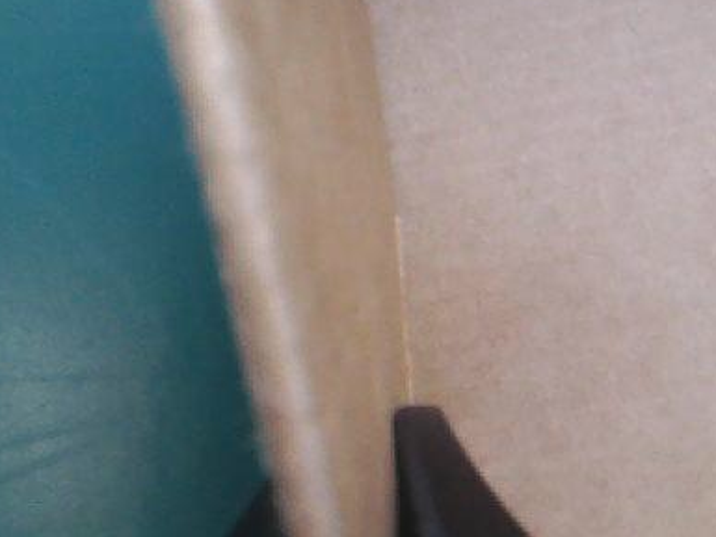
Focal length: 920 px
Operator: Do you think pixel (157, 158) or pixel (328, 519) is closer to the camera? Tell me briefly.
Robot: Pixel (328, 519), it seems.
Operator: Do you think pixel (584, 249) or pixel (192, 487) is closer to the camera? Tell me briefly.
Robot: Pixel (584, 249), it seems.
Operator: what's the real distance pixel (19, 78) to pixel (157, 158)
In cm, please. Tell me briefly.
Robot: Straight line: 2.6 centimeters.
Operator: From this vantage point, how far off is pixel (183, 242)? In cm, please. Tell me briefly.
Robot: Roughly 15.3 centimeters from the viewpoint.
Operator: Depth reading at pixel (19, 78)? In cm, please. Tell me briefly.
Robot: Close to 14.9 centimeters.
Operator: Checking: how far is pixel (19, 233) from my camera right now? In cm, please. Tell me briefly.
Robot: 15.5 centimeters from the camera.
